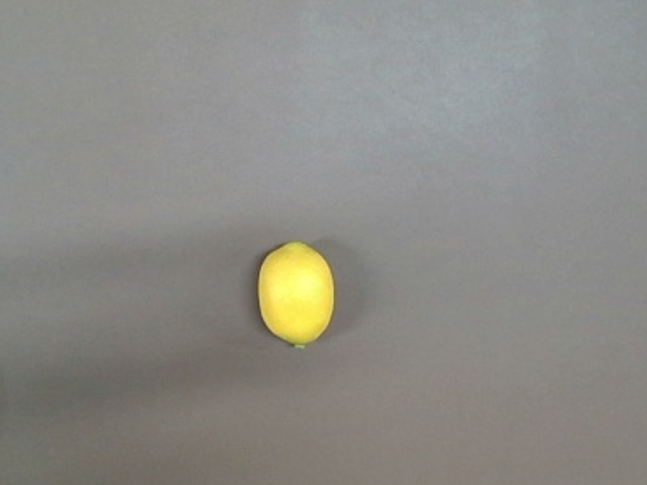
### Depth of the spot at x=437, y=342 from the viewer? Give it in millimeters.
Looks like 594 mm.

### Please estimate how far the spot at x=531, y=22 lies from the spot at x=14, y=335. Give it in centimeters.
Approximately 52.7 cm.

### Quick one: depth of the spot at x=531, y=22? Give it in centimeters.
The camera is 55.2 cm from the spot at x=531, y=22.

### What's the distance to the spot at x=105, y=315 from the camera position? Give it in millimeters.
Close to 588 mm.

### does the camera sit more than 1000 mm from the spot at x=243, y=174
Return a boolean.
false

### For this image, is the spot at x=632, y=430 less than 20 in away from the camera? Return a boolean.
false

